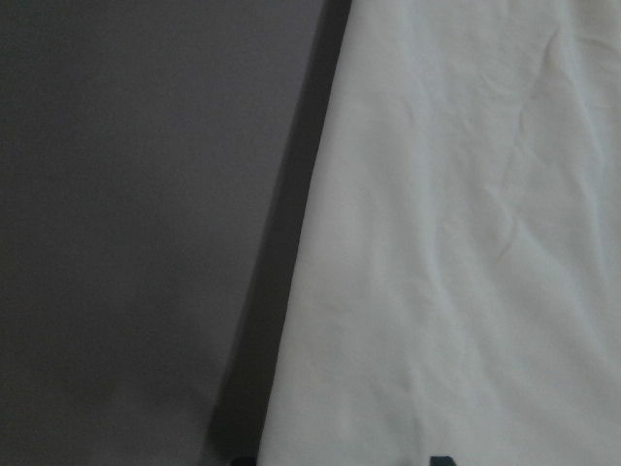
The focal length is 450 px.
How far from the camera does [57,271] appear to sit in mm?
142

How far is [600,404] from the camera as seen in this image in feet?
0.644

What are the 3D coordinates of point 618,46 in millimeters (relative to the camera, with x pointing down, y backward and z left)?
(-88, -209, -143)

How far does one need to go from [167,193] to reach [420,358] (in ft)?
0.358

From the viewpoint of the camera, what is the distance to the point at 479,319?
0.592ft

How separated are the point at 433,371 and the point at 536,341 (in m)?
0.051

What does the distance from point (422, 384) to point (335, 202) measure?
0.076 m

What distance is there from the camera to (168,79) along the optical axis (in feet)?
0.505

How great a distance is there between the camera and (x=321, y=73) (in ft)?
0.557

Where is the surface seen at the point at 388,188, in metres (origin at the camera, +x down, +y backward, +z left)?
(-0.018, -0.169, -0.029)

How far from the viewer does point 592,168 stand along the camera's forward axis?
19.9 centimetres

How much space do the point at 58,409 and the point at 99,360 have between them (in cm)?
1.8

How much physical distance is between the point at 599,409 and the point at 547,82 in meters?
0.145

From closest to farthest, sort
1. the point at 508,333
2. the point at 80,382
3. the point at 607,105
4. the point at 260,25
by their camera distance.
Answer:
the point at 80,382
the point at 260,25
the point at 508,333
the point at 607,105

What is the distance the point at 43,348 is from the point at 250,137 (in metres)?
0.096

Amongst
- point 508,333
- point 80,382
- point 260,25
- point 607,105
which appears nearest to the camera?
point 80,382

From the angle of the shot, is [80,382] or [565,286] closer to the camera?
[80,382]

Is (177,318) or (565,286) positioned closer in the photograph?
(177,318)

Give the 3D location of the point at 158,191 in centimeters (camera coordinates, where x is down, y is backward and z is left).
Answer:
(-1.5, -15.2, 5.1)

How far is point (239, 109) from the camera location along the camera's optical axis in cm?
16.0

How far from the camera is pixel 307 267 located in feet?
0.526

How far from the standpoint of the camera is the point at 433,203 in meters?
0.176

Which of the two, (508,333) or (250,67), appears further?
(508,333)
